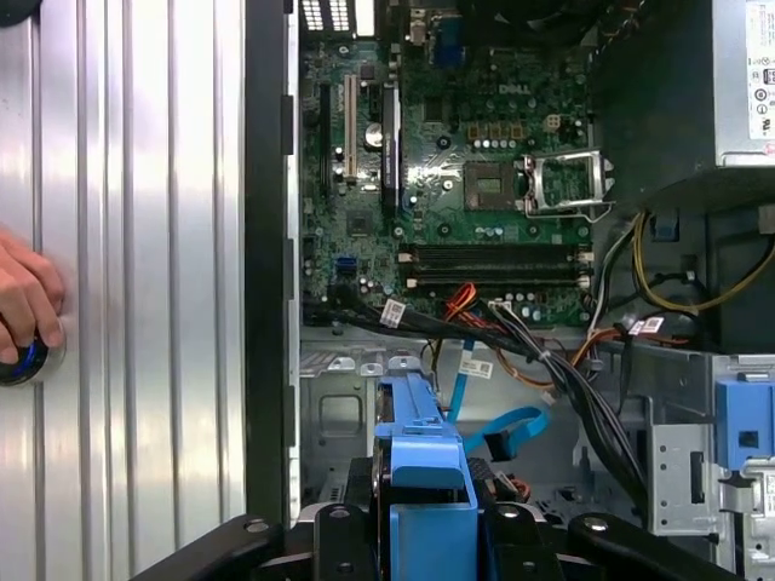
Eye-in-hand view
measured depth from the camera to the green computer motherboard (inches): 16.0
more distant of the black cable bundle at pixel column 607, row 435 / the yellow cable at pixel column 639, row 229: yellow cable
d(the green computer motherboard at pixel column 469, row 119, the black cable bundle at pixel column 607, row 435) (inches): 10.6
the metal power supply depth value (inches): 11.5
